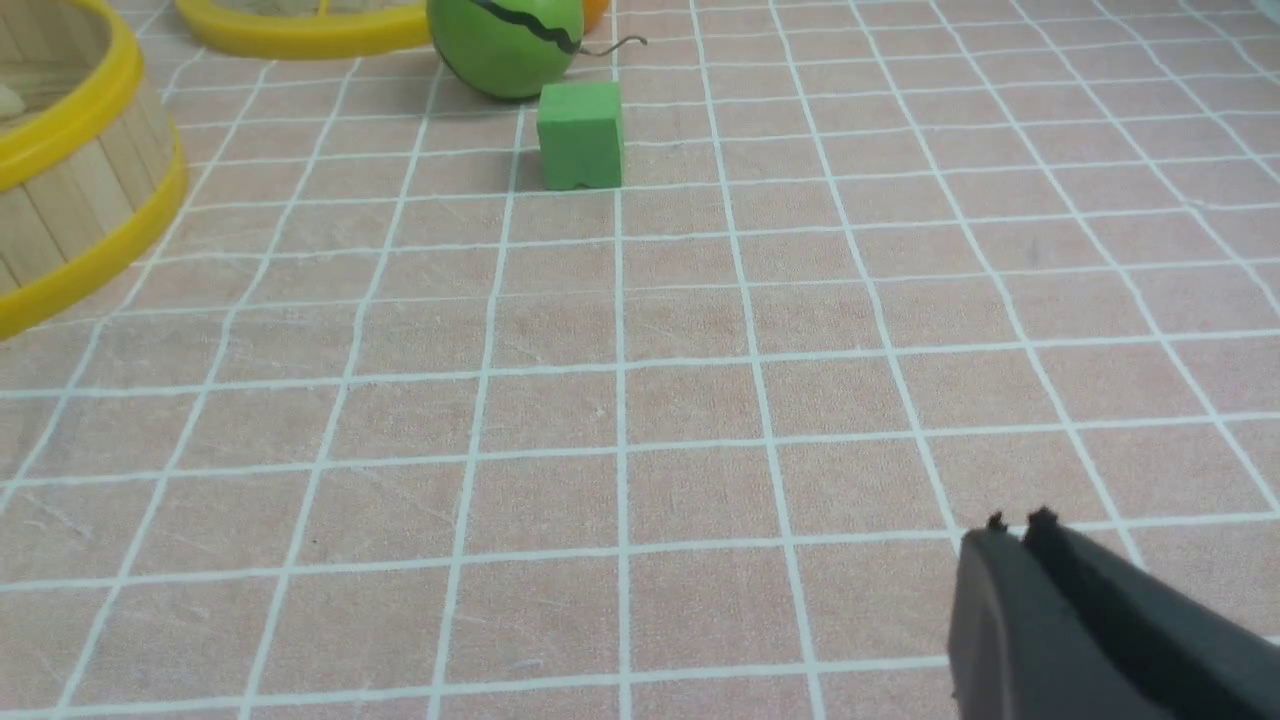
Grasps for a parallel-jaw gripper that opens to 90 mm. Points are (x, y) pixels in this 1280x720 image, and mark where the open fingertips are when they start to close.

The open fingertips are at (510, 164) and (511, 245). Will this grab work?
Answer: No

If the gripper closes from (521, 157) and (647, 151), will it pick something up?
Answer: Yes

